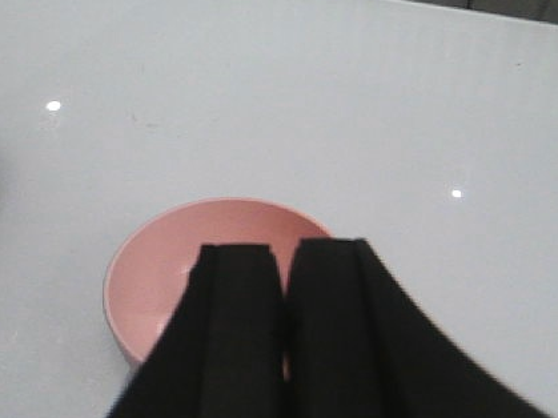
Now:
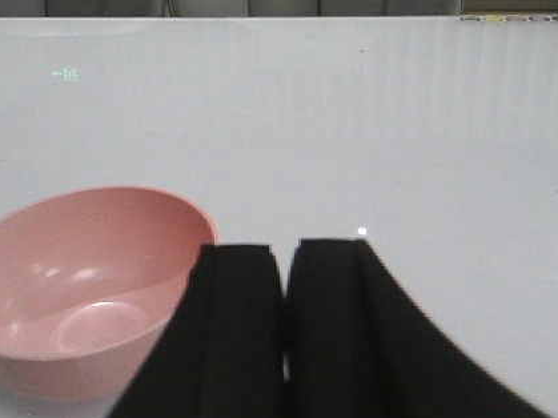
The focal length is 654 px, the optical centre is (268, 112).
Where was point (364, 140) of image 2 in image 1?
[505, 177]
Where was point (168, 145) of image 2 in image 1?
[306, 141]
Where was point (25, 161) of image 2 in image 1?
[173, 132]
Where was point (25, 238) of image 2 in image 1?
[176, 238]
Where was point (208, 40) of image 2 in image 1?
[356, 21]
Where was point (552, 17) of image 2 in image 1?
out of view
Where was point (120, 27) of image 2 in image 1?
out of view
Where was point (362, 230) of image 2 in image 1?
[491, 286]
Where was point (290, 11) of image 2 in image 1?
out of view
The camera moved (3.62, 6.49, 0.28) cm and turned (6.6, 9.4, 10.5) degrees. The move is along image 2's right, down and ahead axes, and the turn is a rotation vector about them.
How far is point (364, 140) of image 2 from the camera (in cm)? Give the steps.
Match in image 1: (505, 177)
Lens distortion: small
Corrected for the turn = (505, 177) rotated by (-6.6, -9.4, -10.5) degrees = (407, 216)
Shift in y = 216 - 140 = 76 px
Pixels from centre = 216 - 112 = 104 px
Depth = (focal length × move down - pixels from centre × move ahead) / shift = (654 × 6.49 - 104 × 0.28) / 76 = (4244.46 - 29.12) / 76 = 4215.34 / 76 = 55.5 cm
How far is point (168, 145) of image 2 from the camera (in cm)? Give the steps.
Match in image 1: (306, 141)
Lens distortion: small
Corrected for the turn = (306, 141) rotated by (-6.6, -9.4, -10.5) degrees = (210, 220)
Shift in y = 220 - 145 = 75 px
Pixels from centre = 220 - 112 = 108 px
Depth = (focal length × move down - pixels from centre × move ahead) / shift = (654 × 6.49 - 108 × 0.28) / 75 = (4244.46 - 30.24) / 75 = 4214.22 / 75 = 56.2 cm
